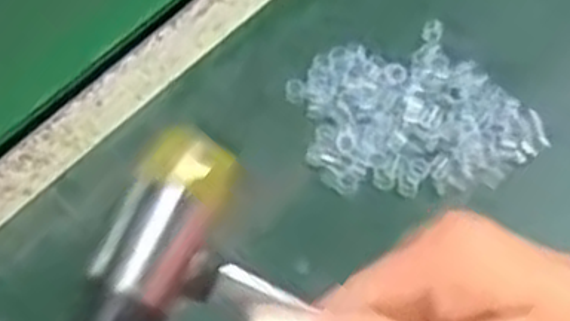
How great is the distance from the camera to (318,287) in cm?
41.8

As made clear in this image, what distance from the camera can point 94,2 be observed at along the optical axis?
795 millimetres

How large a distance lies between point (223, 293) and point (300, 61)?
21.6 cm

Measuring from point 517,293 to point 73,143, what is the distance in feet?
0.806

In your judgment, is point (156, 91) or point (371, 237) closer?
point (371, 237)

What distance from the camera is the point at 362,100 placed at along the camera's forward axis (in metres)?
0.461

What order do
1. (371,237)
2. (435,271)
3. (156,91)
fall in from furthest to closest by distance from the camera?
(156,91), (371,237), (435,271)

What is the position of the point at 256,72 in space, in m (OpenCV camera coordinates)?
(-0.013, -0.039, 0.468)

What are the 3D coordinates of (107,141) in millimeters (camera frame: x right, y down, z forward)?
(-77, -8, 452)

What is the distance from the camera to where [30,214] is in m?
0.428

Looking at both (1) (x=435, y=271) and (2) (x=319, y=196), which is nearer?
(1) (x=435, y=271)

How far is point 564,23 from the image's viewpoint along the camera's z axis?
567 mm

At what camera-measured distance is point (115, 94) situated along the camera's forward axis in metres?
0.472

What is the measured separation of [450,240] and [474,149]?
0.575 feet

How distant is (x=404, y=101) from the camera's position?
1.508 feet

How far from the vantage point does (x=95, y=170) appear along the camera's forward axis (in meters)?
0.438

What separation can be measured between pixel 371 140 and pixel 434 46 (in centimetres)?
6.1

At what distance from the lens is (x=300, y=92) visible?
1.526 ft

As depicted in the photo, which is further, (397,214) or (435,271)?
(397,214)

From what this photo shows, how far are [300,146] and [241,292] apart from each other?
182mm

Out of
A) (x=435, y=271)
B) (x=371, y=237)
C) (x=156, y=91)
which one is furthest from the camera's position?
(x=156, y=91)

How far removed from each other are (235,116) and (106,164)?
5.9cm

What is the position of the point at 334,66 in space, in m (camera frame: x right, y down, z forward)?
(0.022, -0.042, 0.471)
